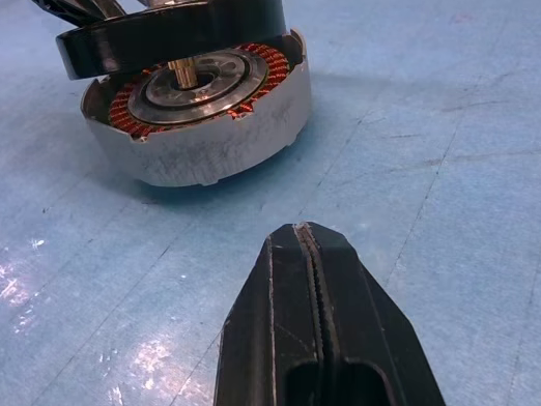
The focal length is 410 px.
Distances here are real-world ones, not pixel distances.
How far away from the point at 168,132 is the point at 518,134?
134mm

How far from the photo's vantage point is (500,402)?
0.102m

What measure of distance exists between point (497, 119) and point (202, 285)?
13.5cm

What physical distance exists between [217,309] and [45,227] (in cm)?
9.3

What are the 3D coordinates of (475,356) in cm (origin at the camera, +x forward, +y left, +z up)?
(11.0, -5.3, -4.0)

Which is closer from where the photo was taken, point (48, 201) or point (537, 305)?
point (537, 305)

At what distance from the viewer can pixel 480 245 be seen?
131mm

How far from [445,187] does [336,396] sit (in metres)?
0.107

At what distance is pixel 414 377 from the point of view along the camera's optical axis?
6.1cm

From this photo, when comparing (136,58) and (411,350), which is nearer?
(411,350)

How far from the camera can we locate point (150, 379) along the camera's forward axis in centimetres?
11.9

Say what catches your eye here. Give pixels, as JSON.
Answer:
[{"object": "housing", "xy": [196, 117]}]

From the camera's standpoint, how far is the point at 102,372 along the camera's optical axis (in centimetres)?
12.3

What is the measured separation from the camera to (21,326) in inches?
5.49

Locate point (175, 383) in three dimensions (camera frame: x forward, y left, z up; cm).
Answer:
(11.8, 2.7, -5.2)

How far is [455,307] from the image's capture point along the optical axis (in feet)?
0.392

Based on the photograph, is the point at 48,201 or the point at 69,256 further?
the point at 48,201

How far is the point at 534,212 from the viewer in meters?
0.136
